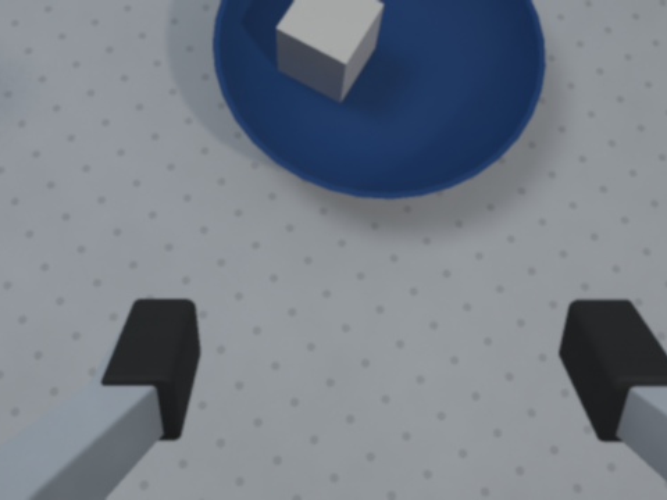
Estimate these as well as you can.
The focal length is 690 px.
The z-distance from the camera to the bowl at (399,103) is 344 millimeters.
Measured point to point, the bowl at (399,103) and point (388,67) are 21 millimeters apart.
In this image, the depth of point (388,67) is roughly 349 millimeters.
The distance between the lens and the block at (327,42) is 308 millimeters.
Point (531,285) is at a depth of 326 millimeters.
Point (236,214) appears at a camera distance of 327 millimeters.
